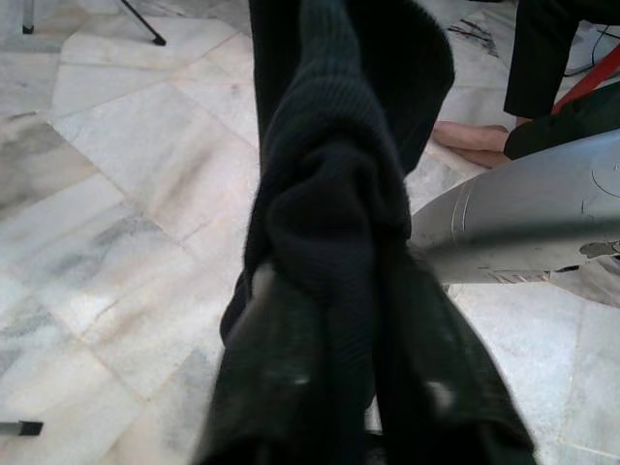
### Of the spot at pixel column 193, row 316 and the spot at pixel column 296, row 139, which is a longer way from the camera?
spot at pixel column 193, row 316

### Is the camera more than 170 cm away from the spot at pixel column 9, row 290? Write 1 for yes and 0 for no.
0

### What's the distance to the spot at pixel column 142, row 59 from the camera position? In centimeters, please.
116.5

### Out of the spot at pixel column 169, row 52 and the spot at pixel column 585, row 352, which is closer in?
spot at pixel column 585, row 352

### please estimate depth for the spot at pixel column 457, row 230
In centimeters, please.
35.8

